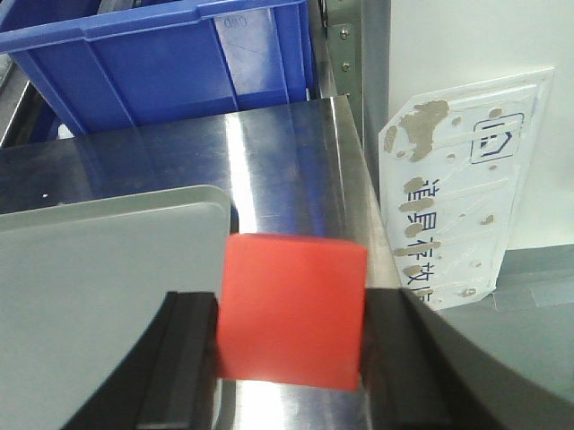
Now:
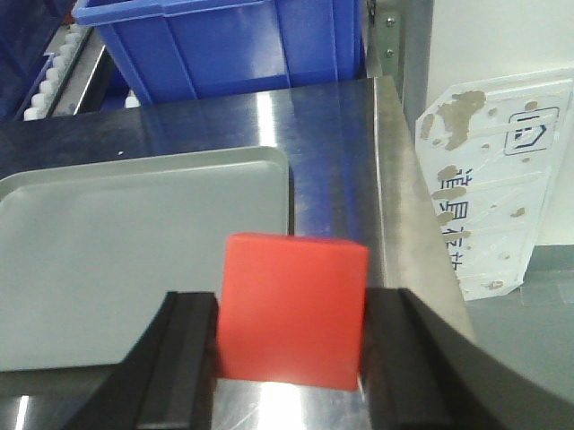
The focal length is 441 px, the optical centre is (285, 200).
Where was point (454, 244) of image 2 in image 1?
[424, 254]
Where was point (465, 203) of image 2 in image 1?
[434, 214]
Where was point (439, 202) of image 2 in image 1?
[407, 214]
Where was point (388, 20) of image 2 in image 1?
[342, 32]
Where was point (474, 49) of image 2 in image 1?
[434, 58]
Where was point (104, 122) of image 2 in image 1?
[30, 157]
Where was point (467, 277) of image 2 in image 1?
[440, 286]
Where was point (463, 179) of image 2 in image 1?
[430, 190]
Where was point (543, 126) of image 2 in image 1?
[508, 133]
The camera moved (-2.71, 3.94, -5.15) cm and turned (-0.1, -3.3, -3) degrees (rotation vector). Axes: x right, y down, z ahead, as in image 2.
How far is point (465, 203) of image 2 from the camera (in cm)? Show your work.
Match in image 1: (434, 214)
Lens distortion: small
Corrected for the turn = (434, 214) rotated by (0.1, 3.3, 3) degrees = (462, 222)
Parallax in y = 222 - 203 = 19 px
Pixels from centre = 222 - 200 = 22 px
Depth = (focal length * move down - pixels from centre * move ahead) / parallax = (441 * 3.94 - 22 * (-5.15)) / 19 = (1737.54 - (-113.3)) / 19 = 1850.84 / 19 = 97.4 cm
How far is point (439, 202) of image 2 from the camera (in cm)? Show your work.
Match in image 1: (407, 214)
Lens distortion: small
Corrected for the turn = (407, 214) rotated by (0.1, 3.3, 3) degrees = (434, 221)
Parallax in y = 221 - 202 = 19 px
Pixels from centre = 221 - 200 = 21 px
Depth = (focal length * move down - pixels from centre * move ahead) / parallax = (441 * 3.94 - 21 * (-5.15)) / 19 = (1737.54 - (-108.15)) / 19 = 1845.69 / 19 = 97.1 cm
